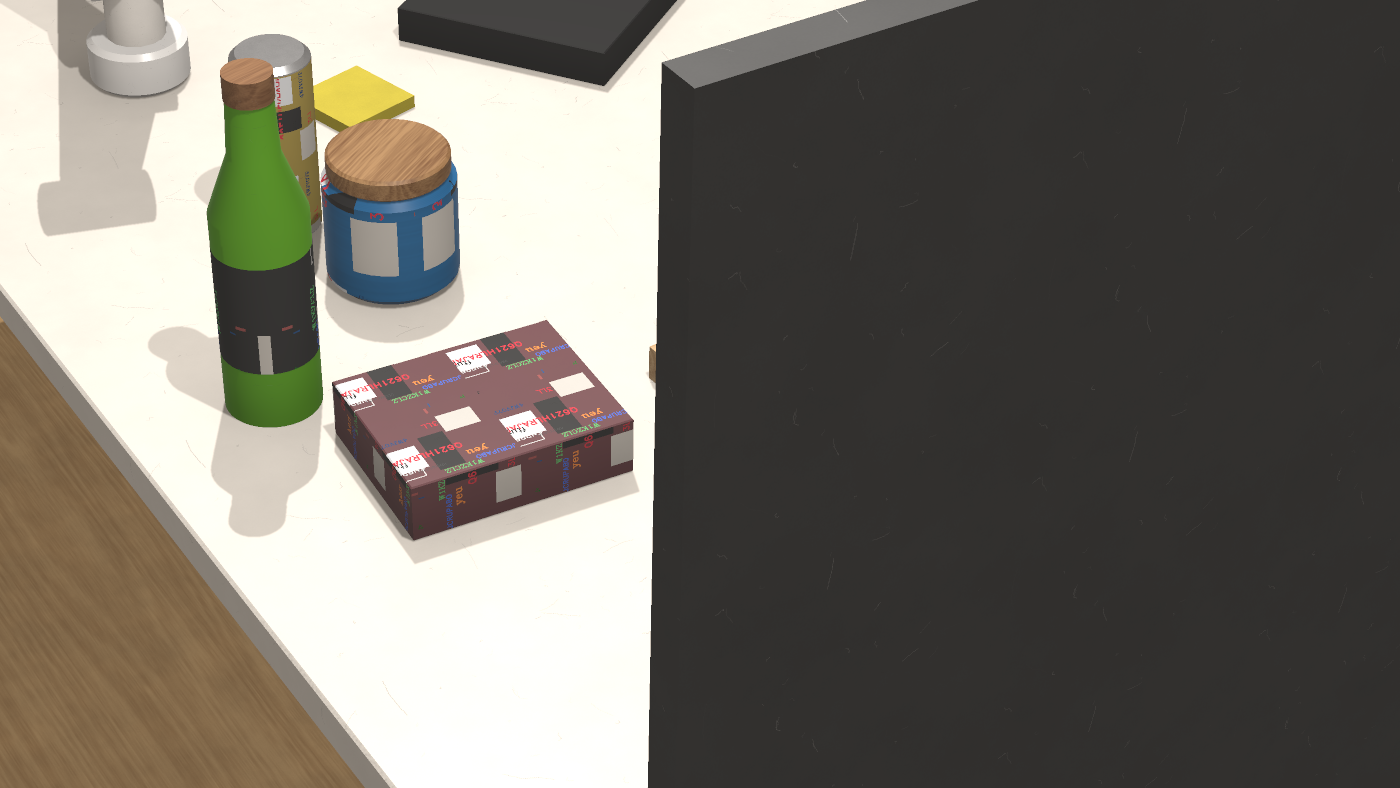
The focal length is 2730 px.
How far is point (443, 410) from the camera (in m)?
1.612
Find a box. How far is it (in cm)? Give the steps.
Location: (482, 428)
Edge pixels: (359, 465), (604, 387)
Apparent span = sqrt((604 - 359)^2 + (465 - 387)^2) = 257 px
Real span ≈ 15.3 cm
Depth = focal length * real span / apparent span = 2730 * 15.3 / 257 = 162.5 cm
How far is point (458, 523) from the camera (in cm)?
158.6
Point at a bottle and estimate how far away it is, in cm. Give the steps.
Location: (262, 261)
Edge pixels: (210, 247), (311, 237)
Apparent span = sqrt((311 - 210)^2 + (247 - 237)^2) = 101 px
Real span ≈ 5.8 cm
Depth = focal length * real span / apparent span = 2730 * 5.8 / 101 = 156.8 cm
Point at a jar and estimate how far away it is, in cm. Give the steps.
Location: (390, 211)
Edge pixels: (384, 119), (397, 303)
Apparent span = sqrt((397 - 384)^2 + (303 - 119)^2) = 184 px
Real span ≈ 12.0 cm
Depth = focal length * real span / apparent span = 2730 * 12.0 / 184 = 178.0 cm
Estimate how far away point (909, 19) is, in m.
0.936
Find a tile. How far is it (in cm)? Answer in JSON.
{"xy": [358, 99], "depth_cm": 195.5}
